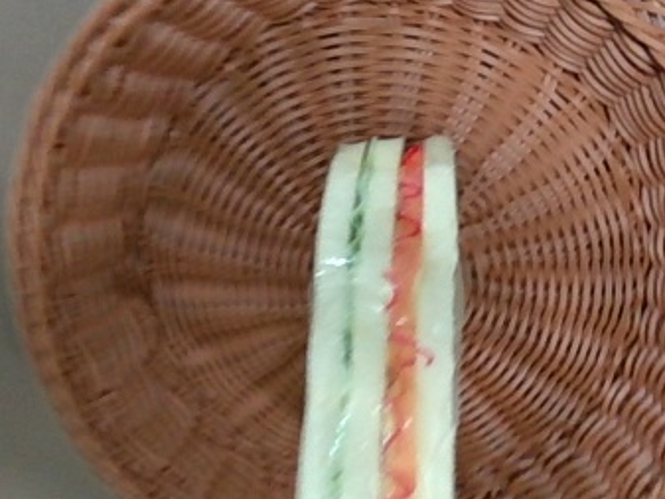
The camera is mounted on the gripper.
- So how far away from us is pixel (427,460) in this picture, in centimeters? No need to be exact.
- 24 centimetres or so.
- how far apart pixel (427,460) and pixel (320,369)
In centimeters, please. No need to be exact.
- About 5 centimetres, straight-line.
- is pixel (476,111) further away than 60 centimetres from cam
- No
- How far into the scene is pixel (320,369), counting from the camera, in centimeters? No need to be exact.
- Roughly 25 centimetres.
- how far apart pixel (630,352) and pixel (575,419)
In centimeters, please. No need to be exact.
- 4 centimetres or so.
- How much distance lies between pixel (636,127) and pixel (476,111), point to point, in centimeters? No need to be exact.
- It comes to 6 centimetres.
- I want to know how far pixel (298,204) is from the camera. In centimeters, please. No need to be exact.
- Depth: 32 centimetres.
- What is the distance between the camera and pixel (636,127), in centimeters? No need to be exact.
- Roughly 29 centimetres.
